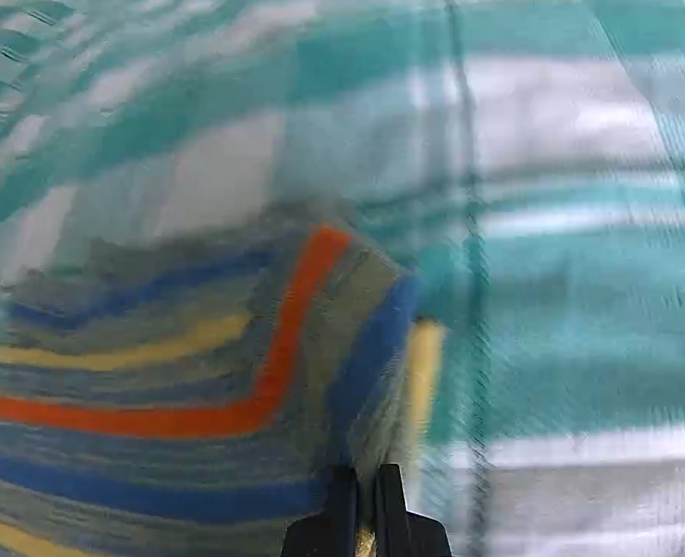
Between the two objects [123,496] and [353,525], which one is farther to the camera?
[123,496]

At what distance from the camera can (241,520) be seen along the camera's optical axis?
11.7 cm

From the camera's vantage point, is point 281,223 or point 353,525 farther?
point 281,223

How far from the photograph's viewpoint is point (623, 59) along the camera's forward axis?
7.28 inches

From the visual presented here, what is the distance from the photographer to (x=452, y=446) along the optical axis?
12.5 centimetres

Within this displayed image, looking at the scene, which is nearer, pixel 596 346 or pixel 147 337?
pixel 596 346

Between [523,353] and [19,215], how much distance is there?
391mm

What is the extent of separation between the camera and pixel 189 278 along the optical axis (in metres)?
0.173

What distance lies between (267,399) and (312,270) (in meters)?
0.040

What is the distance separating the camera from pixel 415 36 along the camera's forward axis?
0.806ft

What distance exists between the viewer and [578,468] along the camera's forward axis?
0.108 meters

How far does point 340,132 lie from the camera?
0.708 feet

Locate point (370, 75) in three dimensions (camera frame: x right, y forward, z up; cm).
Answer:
(1.4, 23.6, 11.0)

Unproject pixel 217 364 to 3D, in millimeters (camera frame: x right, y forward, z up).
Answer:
(-40, 145, -27)

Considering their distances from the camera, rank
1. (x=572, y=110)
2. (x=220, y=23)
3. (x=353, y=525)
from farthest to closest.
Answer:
(x=220, y=23)
(x=572, y=110)
(x=353, y=525)

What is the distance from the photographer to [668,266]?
0.127m

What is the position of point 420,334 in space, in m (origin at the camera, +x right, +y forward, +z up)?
(0.024, 0.146, -0.017)

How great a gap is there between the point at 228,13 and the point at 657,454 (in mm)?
471

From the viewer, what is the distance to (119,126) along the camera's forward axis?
0.332 meters

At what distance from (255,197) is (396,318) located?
4.63 inches

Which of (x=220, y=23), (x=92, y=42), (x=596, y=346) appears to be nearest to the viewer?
(x=596, y=346)

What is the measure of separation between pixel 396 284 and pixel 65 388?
13.6 centimetres

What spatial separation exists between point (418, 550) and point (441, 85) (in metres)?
0.200
